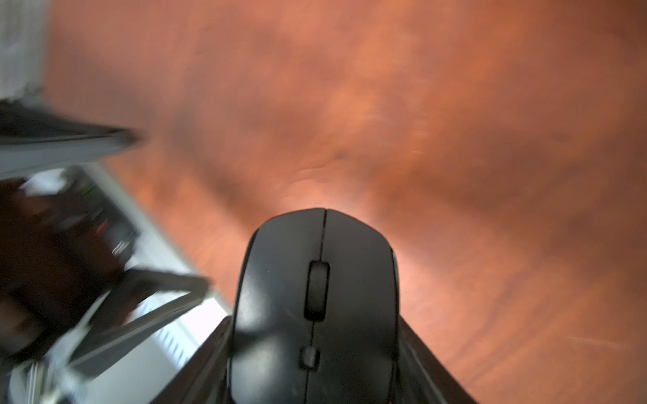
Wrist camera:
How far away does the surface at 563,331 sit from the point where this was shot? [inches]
5.6 in
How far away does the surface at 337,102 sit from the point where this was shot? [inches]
7.3 in
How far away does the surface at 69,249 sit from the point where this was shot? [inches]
5.5 in
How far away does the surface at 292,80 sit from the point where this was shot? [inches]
7.9 in
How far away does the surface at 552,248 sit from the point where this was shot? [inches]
5.6 in
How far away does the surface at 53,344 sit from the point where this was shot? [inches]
4.9 in
